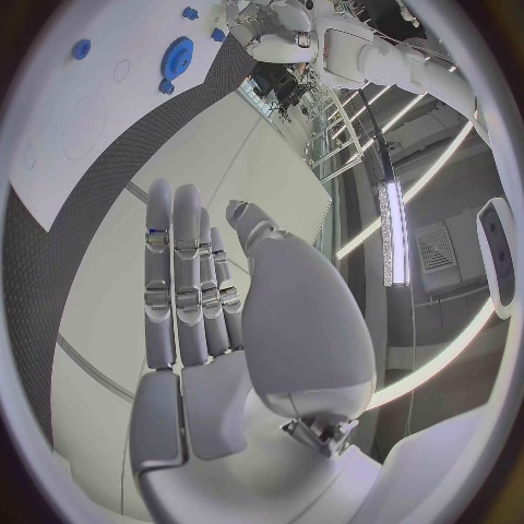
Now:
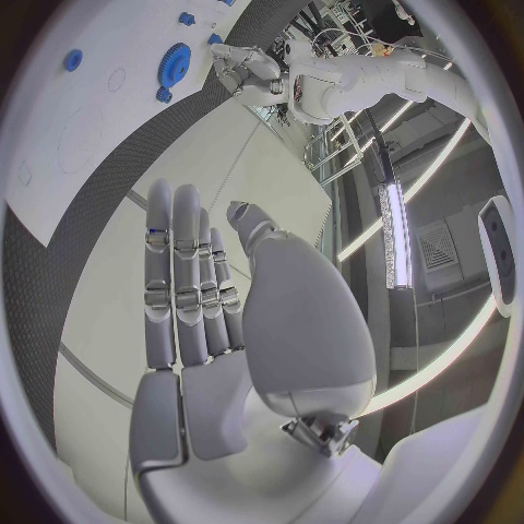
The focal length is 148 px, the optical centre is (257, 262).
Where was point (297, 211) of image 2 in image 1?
[296, 207]
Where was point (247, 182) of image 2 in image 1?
[247, 177]
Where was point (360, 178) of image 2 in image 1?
[360, 177]
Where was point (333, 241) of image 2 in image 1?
[332, 240]
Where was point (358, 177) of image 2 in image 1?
[358, 175]
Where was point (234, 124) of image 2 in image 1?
[235, 119]
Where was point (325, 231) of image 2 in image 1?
[324, 229]
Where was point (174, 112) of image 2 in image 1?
[175, 105]
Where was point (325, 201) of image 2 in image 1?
[325, 198]
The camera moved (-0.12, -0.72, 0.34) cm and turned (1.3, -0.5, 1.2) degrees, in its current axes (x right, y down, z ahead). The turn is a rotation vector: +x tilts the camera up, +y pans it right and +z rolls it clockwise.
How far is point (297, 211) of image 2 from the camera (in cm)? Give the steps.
Match in image 1: (296, 207)
Lens distortion: too large to triangulate
Depth by eye ≈ 130.4 cm
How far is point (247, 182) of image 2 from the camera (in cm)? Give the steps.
Match in image 1: (247, 177)
Lens distortion: too large to triangulate
Depth by eye ≈ 114.3 cm
